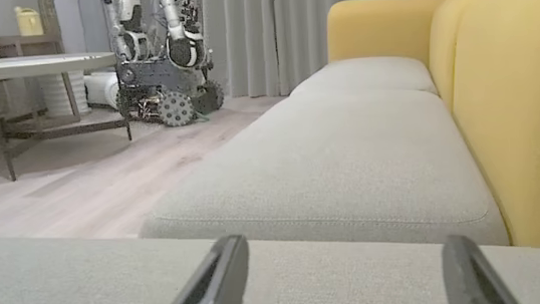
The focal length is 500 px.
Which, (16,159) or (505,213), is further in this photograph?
(16,159)

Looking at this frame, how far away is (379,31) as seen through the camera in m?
2.886

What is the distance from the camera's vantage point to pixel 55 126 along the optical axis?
3.153 metres

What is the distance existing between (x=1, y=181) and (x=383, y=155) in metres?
1.929

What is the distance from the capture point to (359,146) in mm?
949

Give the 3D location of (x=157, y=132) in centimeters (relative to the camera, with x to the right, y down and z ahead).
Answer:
(-63.8, -10.0, 300.8)

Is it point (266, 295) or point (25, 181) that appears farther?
point (25, 181)

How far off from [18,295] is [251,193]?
0.378 metres

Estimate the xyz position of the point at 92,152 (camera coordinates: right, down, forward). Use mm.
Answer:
(-882, 10, 2664)

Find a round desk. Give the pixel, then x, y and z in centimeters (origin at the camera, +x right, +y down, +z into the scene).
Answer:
(16,67), at (-102.7, -33.6, 223.2)

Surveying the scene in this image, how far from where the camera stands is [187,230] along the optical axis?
76.2cm

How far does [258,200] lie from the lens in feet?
2.541

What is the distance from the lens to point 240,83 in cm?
408.9

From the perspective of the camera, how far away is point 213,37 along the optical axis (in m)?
4.053

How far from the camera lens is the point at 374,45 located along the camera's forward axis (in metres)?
2.911

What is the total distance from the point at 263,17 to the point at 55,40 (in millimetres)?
1431

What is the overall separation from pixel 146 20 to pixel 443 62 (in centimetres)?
273.1

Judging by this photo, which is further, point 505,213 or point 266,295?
point 505,213
